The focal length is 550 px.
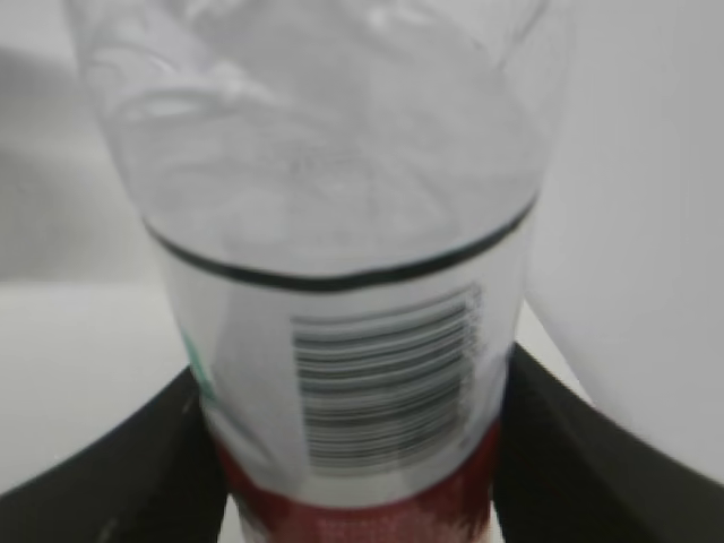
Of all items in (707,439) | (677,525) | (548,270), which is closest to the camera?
(677,525)

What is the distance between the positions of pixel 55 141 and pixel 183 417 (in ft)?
0.671

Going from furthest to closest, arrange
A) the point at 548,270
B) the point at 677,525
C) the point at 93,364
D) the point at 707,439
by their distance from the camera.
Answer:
the point at 548,270, the point at 707,439, the point at 93,364, the point at 677,525

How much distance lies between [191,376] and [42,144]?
7.45 inches

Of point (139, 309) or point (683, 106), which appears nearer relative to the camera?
point (139, 309)

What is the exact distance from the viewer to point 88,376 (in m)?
0.177

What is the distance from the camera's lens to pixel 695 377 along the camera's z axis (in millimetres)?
305

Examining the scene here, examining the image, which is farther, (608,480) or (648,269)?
(648,269)

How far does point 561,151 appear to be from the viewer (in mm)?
369

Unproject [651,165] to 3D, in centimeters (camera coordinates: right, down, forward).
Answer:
(16.6, -5.0, 32.5)

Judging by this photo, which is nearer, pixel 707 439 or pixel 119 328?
pixel 119 328

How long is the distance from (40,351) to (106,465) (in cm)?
12.4

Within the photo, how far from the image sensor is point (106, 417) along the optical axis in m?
0.172

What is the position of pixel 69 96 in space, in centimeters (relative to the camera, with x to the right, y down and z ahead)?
(-14.2, -7.4, 26.9)

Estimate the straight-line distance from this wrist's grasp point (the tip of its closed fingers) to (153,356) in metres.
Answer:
0.103

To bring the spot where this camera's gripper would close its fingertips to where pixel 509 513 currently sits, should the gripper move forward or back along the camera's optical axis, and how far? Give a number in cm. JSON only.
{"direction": "back", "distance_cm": 2.5}

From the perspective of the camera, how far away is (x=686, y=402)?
0.308 m

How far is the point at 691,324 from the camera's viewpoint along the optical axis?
1.008 feet

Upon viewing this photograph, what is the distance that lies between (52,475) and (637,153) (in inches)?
13.40

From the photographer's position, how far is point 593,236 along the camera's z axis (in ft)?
1.155

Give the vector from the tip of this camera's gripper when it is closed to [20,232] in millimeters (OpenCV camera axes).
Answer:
(-122, -32, 80)

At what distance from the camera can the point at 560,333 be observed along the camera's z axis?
34.9cm

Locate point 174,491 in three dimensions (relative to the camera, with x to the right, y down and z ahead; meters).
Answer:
(-0.025, 0.031, 0.072)

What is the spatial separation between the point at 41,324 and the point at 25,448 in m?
0.043

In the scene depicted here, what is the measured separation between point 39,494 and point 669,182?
33.5 centimetres

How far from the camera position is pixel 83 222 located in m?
0.220

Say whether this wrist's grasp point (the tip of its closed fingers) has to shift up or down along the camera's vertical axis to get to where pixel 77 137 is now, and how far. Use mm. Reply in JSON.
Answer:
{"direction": "up", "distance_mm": 77}
